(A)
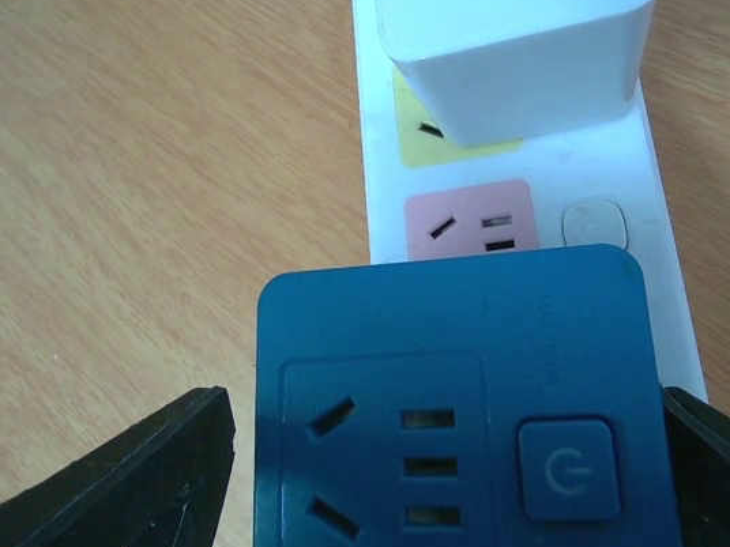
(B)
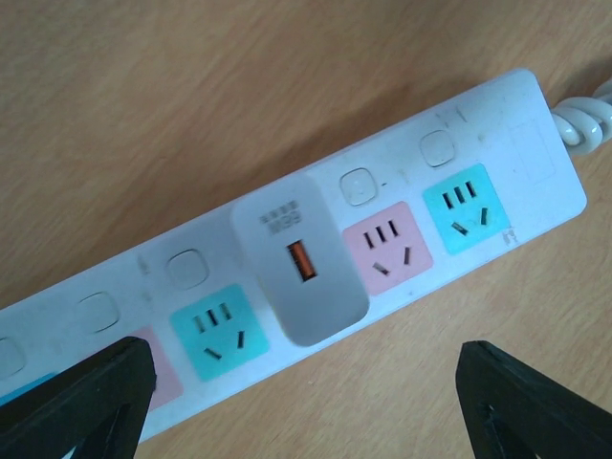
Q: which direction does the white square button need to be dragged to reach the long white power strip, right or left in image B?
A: left
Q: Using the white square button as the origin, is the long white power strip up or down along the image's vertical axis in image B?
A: down
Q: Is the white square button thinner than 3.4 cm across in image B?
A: yes
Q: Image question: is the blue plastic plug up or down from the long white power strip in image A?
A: down
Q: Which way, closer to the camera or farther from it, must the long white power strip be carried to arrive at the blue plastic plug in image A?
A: closer
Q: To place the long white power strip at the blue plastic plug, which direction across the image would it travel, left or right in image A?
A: left
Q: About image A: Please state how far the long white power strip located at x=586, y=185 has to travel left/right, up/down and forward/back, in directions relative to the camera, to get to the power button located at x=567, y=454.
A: left: 1.7 cm / down: 4.0 cm / back: 5.1 cm
